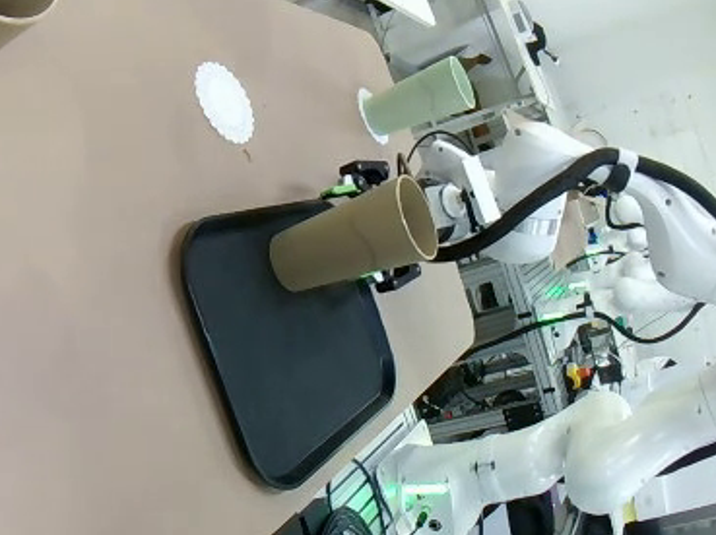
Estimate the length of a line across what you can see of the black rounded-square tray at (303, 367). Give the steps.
True size: about 26.5 cm
Edge pixels: (248, 211), (334, 450)
Size in pixels = sqrt((334 - 248)^2 + (450 - 211)^2) = 254 px
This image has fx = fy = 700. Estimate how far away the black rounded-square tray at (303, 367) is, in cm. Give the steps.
Depth = focal length * true size / size in pixels = 700 * 26.5 / 254 = 73.0 cm
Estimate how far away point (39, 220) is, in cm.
47.6
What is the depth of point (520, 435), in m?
1.104
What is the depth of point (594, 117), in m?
4.541
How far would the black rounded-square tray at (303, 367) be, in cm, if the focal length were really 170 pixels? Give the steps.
Depth = focal length * true size / size in pixels = 170 * 26.5 / 254 = 17.7 cm
